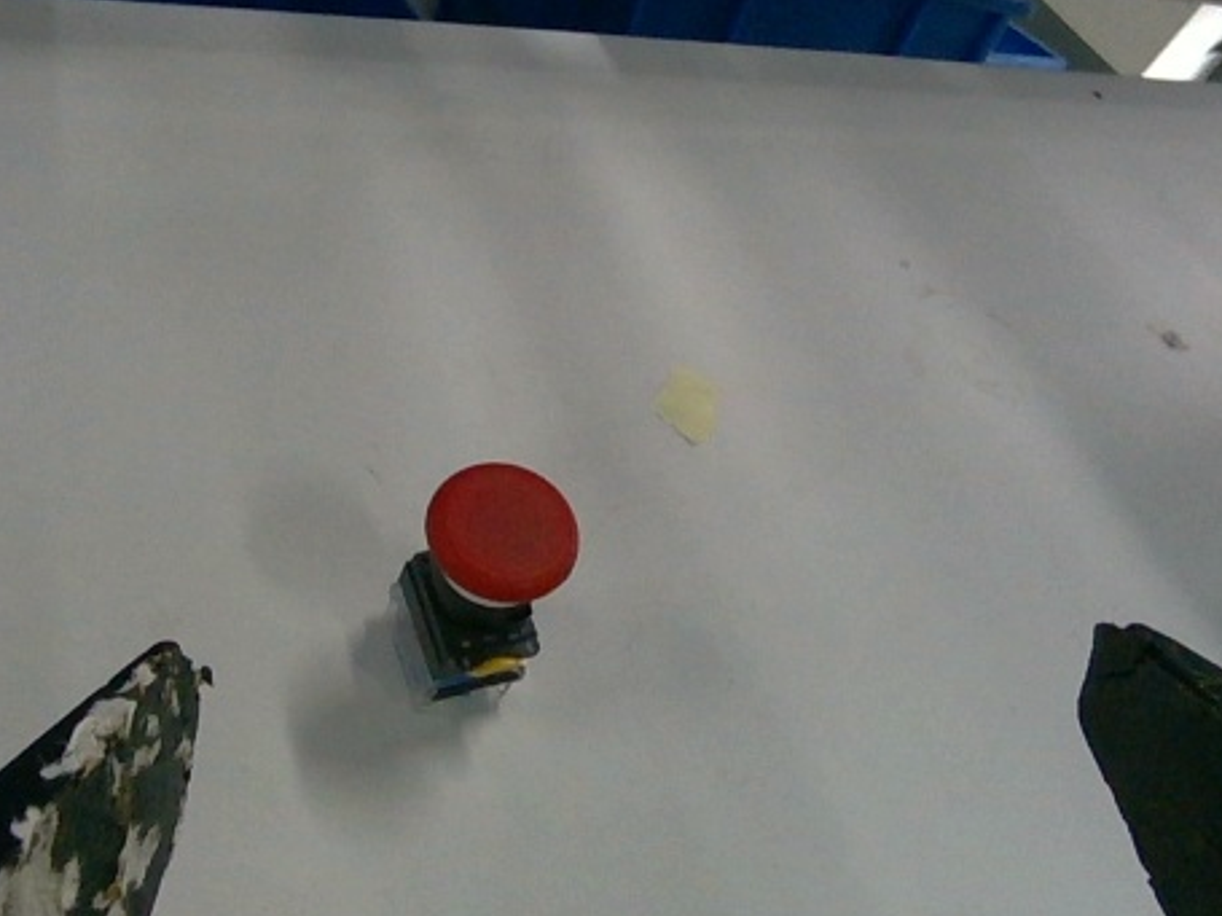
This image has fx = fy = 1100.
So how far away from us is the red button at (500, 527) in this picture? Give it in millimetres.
263 millimetres
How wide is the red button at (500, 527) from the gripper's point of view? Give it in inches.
1.5 inches
